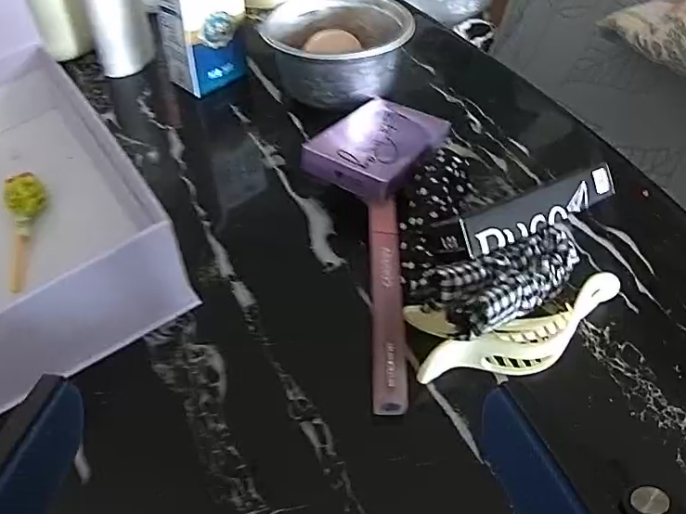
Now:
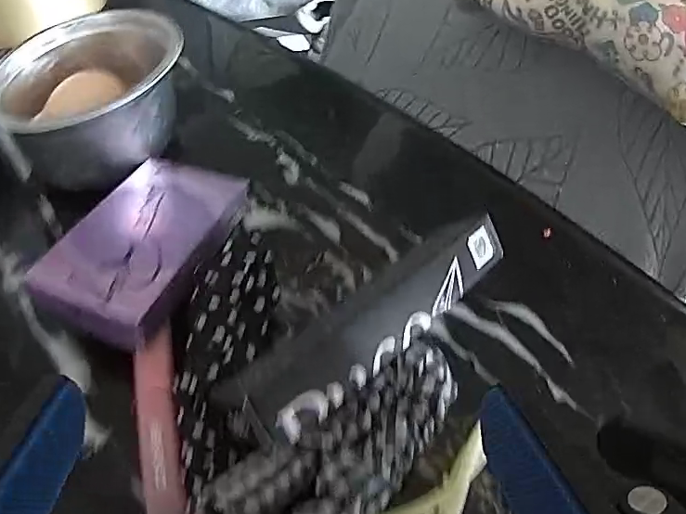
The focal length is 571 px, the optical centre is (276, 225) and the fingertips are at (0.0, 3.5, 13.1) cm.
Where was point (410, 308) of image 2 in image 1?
[554, 202]
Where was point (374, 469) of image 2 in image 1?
[529, 281]
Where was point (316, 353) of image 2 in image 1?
[497, 214]
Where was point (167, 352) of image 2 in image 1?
[393, 210]
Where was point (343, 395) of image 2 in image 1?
[513, 239]
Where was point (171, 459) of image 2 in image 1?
[395, 269]
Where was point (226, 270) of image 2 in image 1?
[440, 165]
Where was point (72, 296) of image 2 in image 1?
[338, 163]
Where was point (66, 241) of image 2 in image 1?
[325, 135]
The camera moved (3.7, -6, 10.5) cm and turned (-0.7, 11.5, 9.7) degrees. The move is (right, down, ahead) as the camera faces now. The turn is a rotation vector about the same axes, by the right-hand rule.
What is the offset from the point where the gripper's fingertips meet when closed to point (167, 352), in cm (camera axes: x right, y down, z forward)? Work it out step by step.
In image 1: (393, 210)
Lens distortion: small
Without the rotation = (393, 210) rotated by (0.7, -11.5, -9.7) degrees = (273, 194)
Disparity in y = 194 - 352 = -158 px
Pixels from centre = 194 - 225 = -31 px
Depth = (focal length * move down - pixels from centre * move ahead) / disparity = (571 * (-6) - (-31) * 10.5) / (-158) = (-3426 - (-325.5)) / (-158) = -3100.5 / (-158) = 19.6 cm
Right of the camera ~ -3.9 cm
Down from the camera ~ 4.5 cm
From the fingertips = (right, down, depth) - fingertips = (-3.9, 4.5, 19.6) - (0.0, 3.5, 13.1) = (-3.9, 1.0, 6.5) cm
Is that point where the fingertips would close? no
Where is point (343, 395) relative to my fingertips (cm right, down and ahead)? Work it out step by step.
In image 1: (513, 239)
Lens distortion: large, but it mostly cancels out here
Without the rotation = (513, 239) rotated by (0.7, -11.5, -9.7) degrees = (386, 203)
Disparity in y = 203 - 395 = -192 px
Pixels from centre = 203 - 225 = -22 px
Depth = (focal length * move down - pixels from centre * move ahead) / disparity = (571 * (-6) - (-22) * 10.5) / (-192) = (-3426 - (-231)) / (-192) = -3195 / (-192) = 16.6 cm
Right of the camera ~ 2.0 cm
Down from the camera ~ 5.2 cm
From the fingertips = (right, down, depth) - fingertips = (2.0, 5.2, 16.6) - (0.0, 3.5, 13.1) = (2.0, 1.7, 3.5) cm
Is that point where the fingertips would close? no
